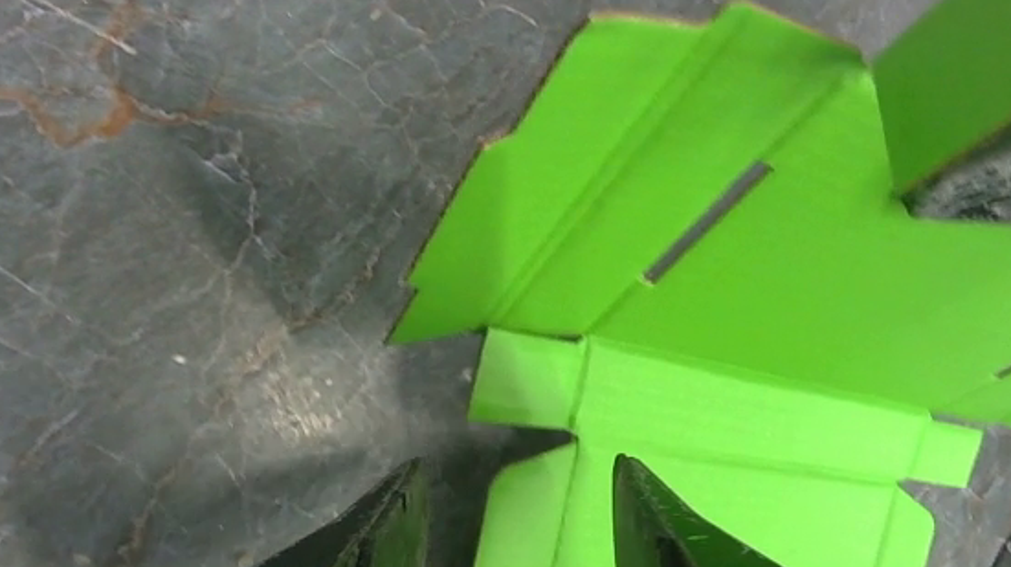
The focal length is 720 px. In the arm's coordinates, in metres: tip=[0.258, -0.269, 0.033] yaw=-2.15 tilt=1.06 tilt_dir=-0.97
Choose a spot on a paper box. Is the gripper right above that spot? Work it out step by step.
Paper box: at (756, 294)
Going straight down, the gripper lands at: (459, 476)
Offset right in the picture ≈ 0.044 m
Offset up in the picture ≈ 0.039 m
Picture right, in the arm's axes = (cos(yaw), sin(yaw)) = (cos(-2.15), sin(-2.15)) = (-0.547, -0.837)
Picture up, in the arm's axes = (-sin(yaw), cos(yaw)) = (0.837, -0.547)
Move = offset right × picture right + offset up × picture up = 0.044 × (-0.547, -0.837) + 0.039 × (0.837, -0.547) = (0.009, -0.058) m
Target = tip + move = (0.258, -0.269) + (0.009, -0.058) = (0.267, -0.327) m
Distance to move = √(0.009² + (-0.058)²) = 0.059 m
Lined up (within 0.02 m)? 0.059 ≥ 0.02, so no
